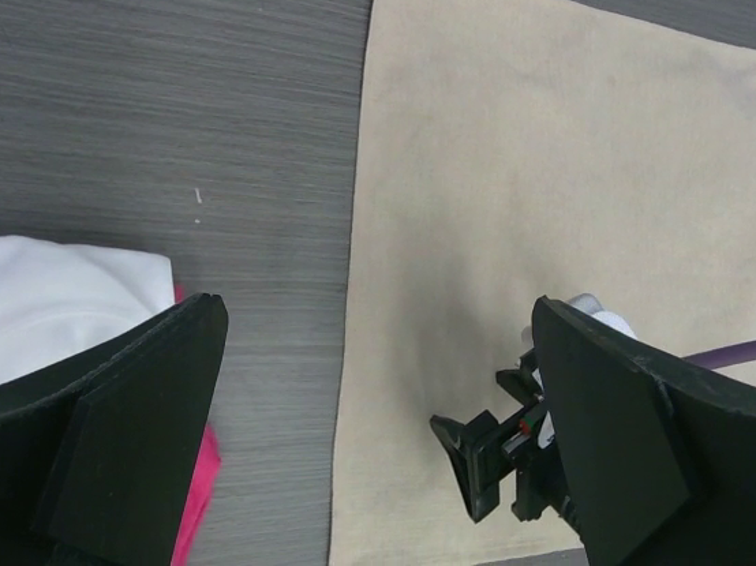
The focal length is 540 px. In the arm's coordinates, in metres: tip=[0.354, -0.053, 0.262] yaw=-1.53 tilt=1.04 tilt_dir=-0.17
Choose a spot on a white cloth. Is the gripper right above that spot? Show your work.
White cloth: pixel (36, 303)
Where the gripper would land: (262, 309)
Offset right in the image ≈ -0.127 m
Offset up in the image ≈ 0.002 m
Image right, in the arm's axes = (cos(yaw), sin(yaw)) = (cos(-1.53), sin(-1.53)) = (0.041, -0.999)
Image up, in the arm's axes = (-sin(yaw), cos(yaw)) = (0.999, 0.041)
Move = offset right * image right + offset up * image up = -0.127 * (0.041, -0.999) + 0.002 * (0.999, 0.041) = (-0.003, 0.127) m
New position = tip + move = (0.354, -0.053) + (-0.003, 0.127) = (0.351, 0.074) m
Length of the move = sqrt((-0.003)^2 + 0.127^2) = 0.127 m
Lined up (within 0.02 m)? 0.127 >= 0.02, so no
